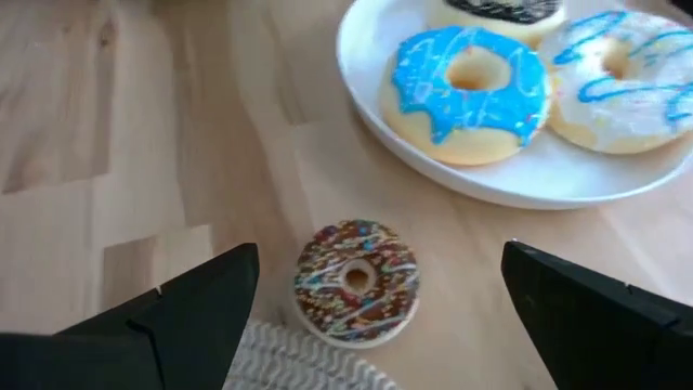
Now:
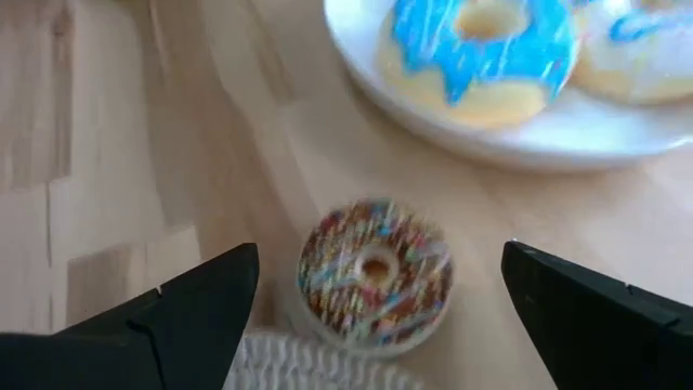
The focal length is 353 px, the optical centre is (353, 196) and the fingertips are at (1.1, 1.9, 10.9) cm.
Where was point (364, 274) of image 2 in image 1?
[347, 281]
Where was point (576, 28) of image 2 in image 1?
[550, 87]
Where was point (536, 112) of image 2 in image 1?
[510, 155]
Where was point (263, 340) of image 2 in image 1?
[260, 326]
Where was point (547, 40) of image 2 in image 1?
[521, 97]
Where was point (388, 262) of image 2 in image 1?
[367, 273]
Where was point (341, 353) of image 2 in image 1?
[321, 343]
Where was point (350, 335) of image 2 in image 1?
[329, 329]
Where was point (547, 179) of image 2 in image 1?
[514, 213]
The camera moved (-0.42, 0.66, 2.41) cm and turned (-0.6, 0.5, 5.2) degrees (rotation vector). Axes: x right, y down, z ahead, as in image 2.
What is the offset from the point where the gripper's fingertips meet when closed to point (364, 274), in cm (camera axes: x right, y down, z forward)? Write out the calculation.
Match in image 1: (347, 281)
Lens distortion: small
With the camera's turn undone = (347, 281) rotated by (0.6, -0.5, -5.2) degrees = (351, 277)
Shift in x = 351 − 364 = -13 px
Pixels from centre = 351 − 353 = -2 px
Depth = (focal length × move right − pixels from centre × move ahead) / shift = (353 × (-0.42) − (-2) × 2.41) / (-13) = (-148.26 − (-4.82)) / (-13) = -143.44 / (-13) = 11.0 cm
Right of the camera = (x − centre x) × depth / focal length = (364 − 353) × 11.0 / 353 = 0.3 cm
Down from the camera = (y − centre y) × depth / focal length = (274 − 196) × 11.0 / 353 = 2.4 cm
From the fingertips = (right, down, depth) − fingertips = (0.3, 2.4, 11.0) − (1.1, 1.9, 10.9) = (-0.8, 0.5, 0.1) cm
Between the fingers? yes
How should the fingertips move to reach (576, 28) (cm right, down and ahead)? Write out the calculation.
Match in image 1: (550, 87)
Lens distortion: small
With the camera's turn undone = (550, 87) rotated by (0.6, -0.5, -5.2) degrees = (536, 66)
Shift in x = 536 − 576 = -40 px
Pixels from centre = 536 − 353 = 183 px
Depth = (focal length × move right − pixels from centre × move ahead) / shift = (353 × (-0.42) − 183 × 2.41) / (-40) = (-148.26 − 441.03) / (-40) = -589.29 / (-40) = 14.7 cm
Right of the camera ≈ 9.4 cm
Down from the camera ≈ -7.1 cm
From the fingertips = (right, down, depth) − fingertips = (9.4, -7.1, 14.7) − (1.1, 1.9, 10.9) = (8.3, -9.0, 3.8) cm
Between the fingers? no
